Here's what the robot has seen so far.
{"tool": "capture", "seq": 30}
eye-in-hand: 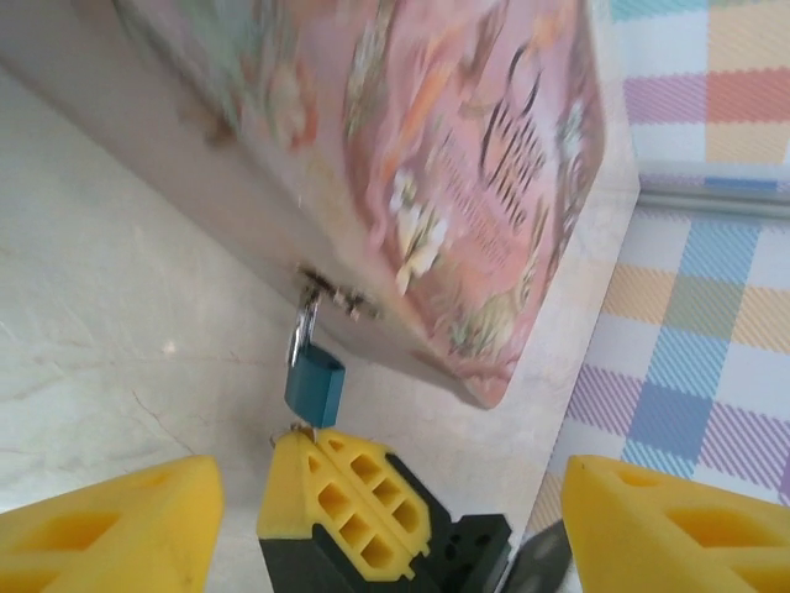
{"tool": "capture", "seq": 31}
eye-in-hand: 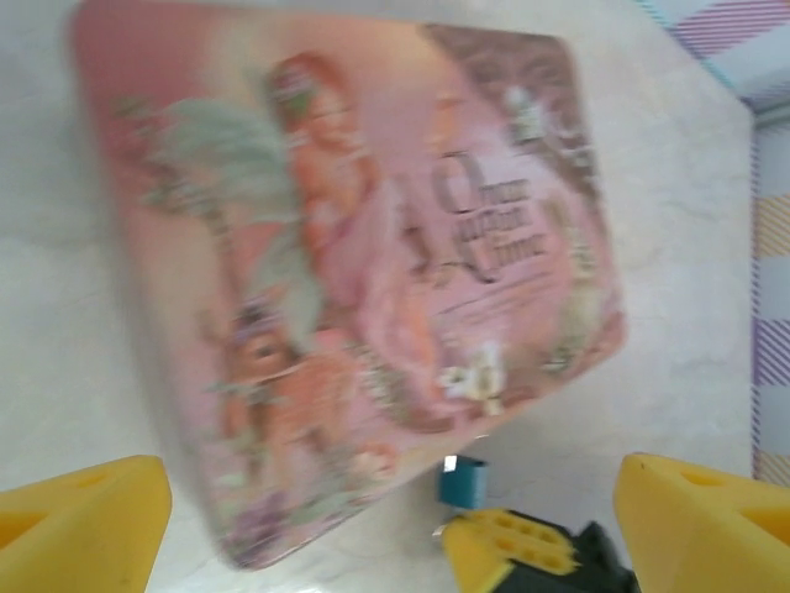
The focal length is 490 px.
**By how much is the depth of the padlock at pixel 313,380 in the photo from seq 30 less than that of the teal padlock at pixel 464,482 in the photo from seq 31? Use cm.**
8.1 centimetres.

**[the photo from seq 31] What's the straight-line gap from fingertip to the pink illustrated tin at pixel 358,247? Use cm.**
Around 10.2 centimetres.

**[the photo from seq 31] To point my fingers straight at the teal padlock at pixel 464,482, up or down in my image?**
Down.

